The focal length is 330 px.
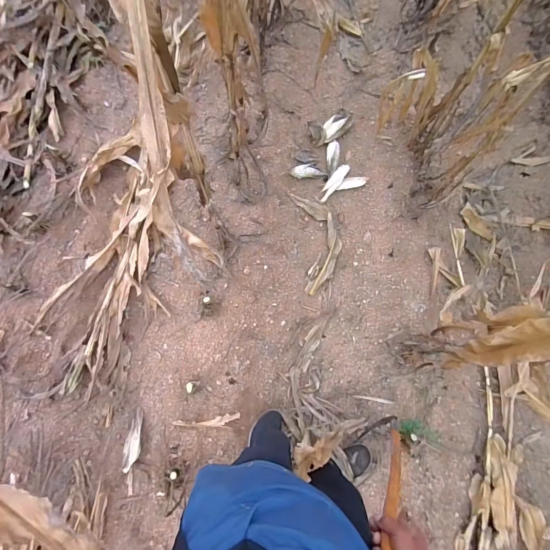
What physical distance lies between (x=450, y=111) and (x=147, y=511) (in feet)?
6.383

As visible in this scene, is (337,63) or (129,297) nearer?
(129,297)

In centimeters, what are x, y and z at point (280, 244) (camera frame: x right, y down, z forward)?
(2.5, -14.0, 152.1)

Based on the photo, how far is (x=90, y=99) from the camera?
1.657m

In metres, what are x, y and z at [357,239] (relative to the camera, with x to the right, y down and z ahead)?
(0.395, -0.168, 1.586)

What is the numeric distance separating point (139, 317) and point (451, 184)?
138.9 centimetres

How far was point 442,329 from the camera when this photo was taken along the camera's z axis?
121.6cm

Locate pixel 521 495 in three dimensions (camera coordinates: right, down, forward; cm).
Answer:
(103.2, 92.5, 138.5)

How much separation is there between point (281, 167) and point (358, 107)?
0.630 meters

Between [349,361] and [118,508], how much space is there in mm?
1044

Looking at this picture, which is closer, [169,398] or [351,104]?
[169,398]

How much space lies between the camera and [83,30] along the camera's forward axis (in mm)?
1723

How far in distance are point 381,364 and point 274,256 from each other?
651mm

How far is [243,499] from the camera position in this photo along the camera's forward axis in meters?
0.454

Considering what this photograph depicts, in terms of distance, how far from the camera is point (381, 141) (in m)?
1.708

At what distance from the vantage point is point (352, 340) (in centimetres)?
147.2

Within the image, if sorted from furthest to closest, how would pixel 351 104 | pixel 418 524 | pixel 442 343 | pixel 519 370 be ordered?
1. pixel 351 104
2. pixel 519 370
3. pixel 418 524
4. pixel 442 343

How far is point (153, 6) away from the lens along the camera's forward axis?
52.7 centimetres

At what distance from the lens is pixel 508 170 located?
1.766 m

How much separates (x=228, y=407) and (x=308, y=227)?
89.9 cm

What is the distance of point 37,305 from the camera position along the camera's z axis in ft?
4.408

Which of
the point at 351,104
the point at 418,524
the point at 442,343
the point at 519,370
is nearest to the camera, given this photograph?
the point at 442,343

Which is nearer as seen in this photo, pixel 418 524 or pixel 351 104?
pixel 418 524
